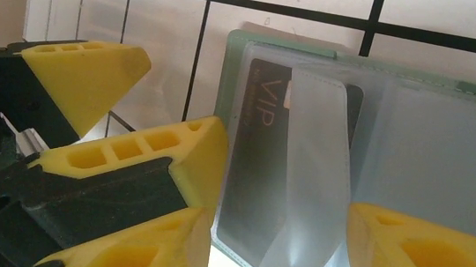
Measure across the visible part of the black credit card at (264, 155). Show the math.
Real size ≈ 8.7 cm
Endpoints: (243, 258), (283, 65)
Size in pixels = √((283 - 243)² + (258 - 65)²) = 197 px
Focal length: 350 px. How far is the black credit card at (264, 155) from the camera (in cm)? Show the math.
Depth = focal length · real size / size in pixels = 350 · 8.7 / 197 = 15.5 cm
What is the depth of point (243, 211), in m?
0.154
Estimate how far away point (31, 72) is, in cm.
17.7
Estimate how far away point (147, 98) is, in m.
0.232
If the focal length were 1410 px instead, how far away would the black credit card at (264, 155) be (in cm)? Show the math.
Depth = focal length · real size / size in pixels = 1410 · 8.7 / 197 = 62.3 cm
